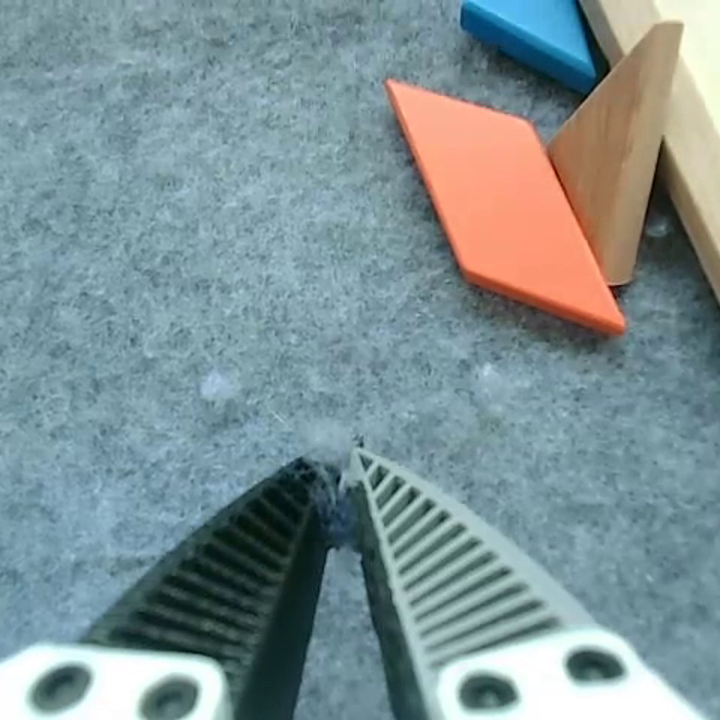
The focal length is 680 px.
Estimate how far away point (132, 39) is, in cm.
18.2
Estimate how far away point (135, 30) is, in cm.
18.2
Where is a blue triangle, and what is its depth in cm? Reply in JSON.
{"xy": [543, 33], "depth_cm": 14.9}
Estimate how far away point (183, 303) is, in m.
0.164
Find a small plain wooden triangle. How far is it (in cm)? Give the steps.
Pixel: (603, 153)
Opposite edges: (557, 135), (656, 156)
Size in pixels = sqrt((656 - 557)^2 + (156 - 135)^2) = 101 px
Real size: about 2.2 cm
Distance = focal length * real size / size in pixels = 680 * 2.2 / 101 = 14.8 cm
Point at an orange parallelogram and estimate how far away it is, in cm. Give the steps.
Pixel: (519, 246)
Opposite edges: (447, 233), (559, 181)
Size in pixels = sqrt((559 - 447)^2 + (233 - 181)^2) = 123 px
Real size: about 2.5 cm
Distance = focal length * real size / size in pixels = 680 * 2.5 / 123 = 13.8 cm
